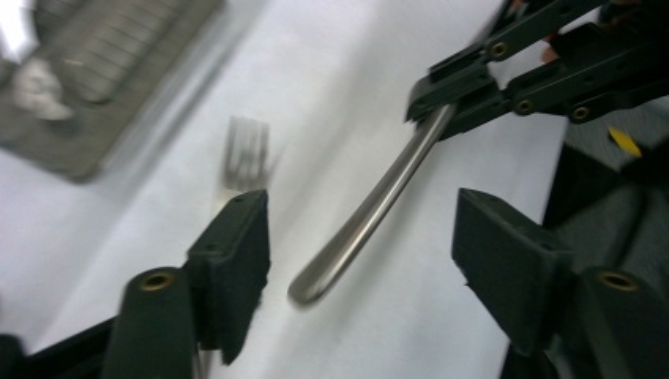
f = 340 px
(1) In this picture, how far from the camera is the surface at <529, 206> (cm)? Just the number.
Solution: 21.5
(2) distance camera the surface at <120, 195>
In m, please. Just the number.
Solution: 0.182
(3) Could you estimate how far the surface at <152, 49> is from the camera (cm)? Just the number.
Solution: 17.7
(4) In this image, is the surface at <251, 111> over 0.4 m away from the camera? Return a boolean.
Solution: False
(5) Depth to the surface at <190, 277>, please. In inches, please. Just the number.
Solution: 2.7
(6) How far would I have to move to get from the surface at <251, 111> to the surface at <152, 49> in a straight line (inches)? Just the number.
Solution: 2.3
